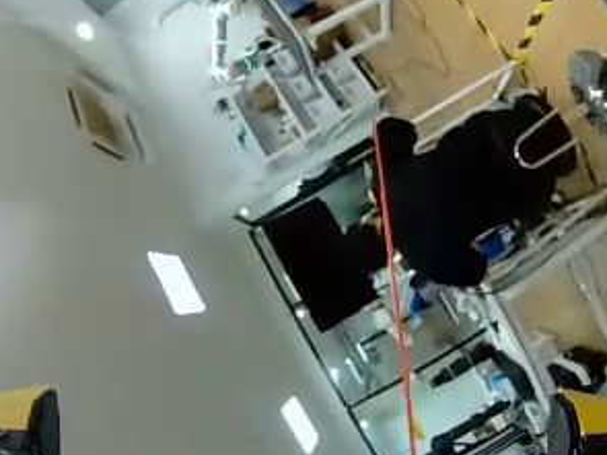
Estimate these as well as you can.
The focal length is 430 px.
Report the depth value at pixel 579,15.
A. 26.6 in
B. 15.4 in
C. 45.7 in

C

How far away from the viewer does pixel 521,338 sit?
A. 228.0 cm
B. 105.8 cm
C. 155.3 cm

C

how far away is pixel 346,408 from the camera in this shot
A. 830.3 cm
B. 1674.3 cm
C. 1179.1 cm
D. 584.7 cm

D

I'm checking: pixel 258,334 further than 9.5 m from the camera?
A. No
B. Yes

A

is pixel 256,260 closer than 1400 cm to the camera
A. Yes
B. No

A

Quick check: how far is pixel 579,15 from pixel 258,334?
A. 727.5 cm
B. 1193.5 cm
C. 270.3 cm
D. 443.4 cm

D

